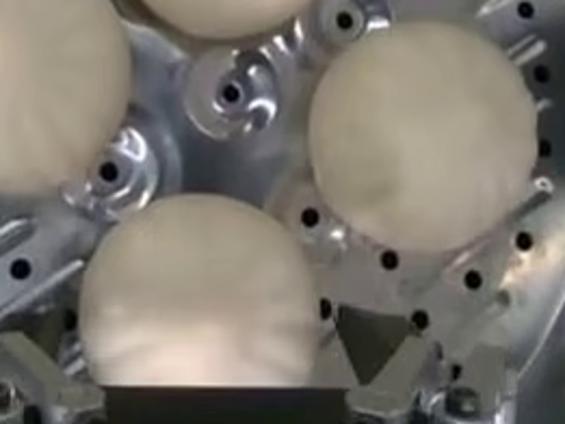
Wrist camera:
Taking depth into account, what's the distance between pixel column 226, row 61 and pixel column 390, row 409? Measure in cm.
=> 13.9 cm
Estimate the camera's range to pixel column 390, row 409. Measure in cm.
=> 15.7 cm
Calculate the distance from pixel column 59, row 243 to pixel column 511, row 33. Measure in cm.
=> 18.1 cm
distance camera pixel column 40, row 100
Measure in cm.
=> 19.8 cm
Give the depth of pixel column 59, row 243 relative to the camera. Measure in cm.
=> 23.4 cm
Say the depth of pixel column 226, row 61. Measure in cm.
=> 25.0 cm
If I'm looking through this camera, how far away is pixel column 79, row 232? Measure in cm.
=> 23.6 cm
